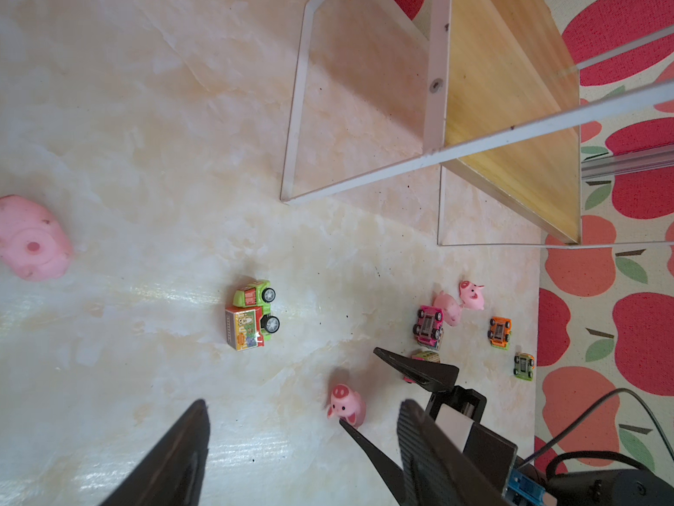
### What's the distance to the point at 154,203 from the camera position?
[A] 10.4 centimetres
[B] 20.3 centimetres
[B]

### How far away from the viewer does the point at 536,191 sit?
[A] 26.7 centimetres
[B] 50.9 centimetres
[A]

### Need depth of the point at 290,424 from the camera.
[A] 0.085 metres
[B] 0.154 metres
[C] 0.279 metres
[C]

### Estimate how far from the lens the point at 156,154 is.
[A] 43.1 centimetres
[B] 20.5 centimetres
[B]

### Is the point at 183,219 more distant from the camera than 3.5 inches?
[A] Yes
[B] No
[A]

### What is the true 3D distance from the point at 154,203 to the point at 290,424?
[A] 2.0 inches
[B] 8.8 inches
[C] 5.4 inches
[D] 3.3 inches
[B]

